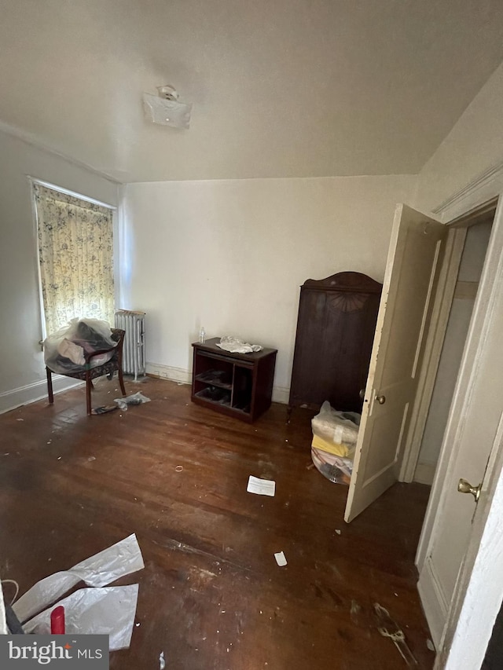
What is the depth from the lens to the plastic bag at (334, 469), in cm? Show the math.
Edge pixels: (311, 459), (351, 471)
True span across the view ≈ 32.5 cm
Apparent span = sqrt((351 - 311)^2 + (471 - 459)^2) = 42 px
Focal length ≈ 260 px
Depth = focal length * true span / apparent span = 260 * 32.5 / 42 = 201.2 cm
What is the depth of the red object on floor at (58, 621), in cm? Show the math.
Edge pixels: (57, 606), (58, 634)
True span across the view ≈ 8.6 cm
Apparent span = sqrt((58 - 57)^2 + (634 - 606)^2) = 28 px
Depth = focal length * true span / apparent span = 260 * 8.6 / 28 = 79.9 cm
